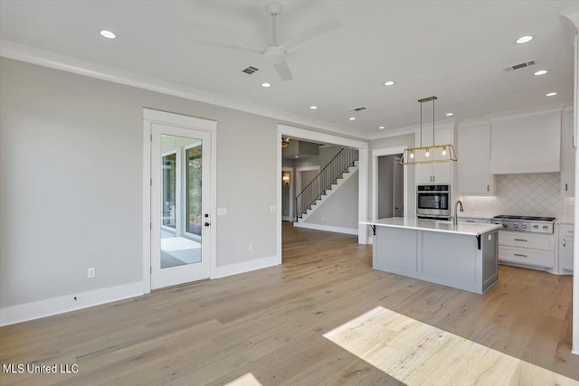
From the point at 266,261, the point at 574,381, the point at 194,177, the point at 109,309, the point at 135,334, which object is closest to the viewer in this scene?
the point at 574,381

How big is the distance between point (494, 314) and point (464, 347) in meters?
1.06

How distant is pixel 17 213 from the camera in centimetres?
314

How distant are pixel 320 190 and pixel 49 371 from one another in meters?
10.0

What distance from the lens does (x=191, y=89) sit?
433 centimetres

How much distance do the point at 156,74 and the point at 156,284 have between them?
2965 millimetres

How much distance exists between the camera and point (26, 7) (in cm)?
245

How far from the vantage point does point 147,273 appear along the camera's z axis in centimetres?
404

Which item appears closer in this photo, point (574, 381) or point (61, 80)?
point (574, 381)

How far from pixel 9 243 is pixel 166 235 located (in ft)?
5.47

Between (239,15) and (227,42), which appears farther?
(227,42)

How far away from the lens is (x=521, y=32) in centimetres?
279

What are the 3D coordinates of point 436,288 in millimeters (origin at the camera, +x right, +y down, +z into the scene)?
(2208, 1440, 4238)

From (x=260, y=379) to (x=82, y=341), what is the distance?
1.89 metres

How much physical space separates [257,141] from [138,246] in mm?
2646

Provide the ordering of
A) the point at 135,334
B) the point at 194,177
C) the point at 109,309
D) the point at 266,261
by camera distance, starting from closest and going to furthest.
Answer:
the point at 135,334
the point at 109,309
the point at 194,177
the point at 266,261

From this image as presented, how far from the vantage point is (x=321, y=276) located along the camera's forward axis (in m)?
4.92

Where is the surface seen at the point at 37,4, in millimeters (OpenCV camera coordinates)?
(-2154, -1608, 2412)

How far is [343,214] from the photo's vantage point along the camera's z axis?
32.4 feet

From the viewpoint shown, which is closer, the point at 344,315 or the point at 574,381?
the point at 574,381

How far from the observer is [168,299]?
3.84 m

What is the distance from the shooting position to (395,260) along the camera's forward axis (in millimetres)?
5000

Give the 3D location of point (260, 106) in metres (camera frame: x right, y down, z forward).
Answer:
(-0.54, -1.59, 5.17)
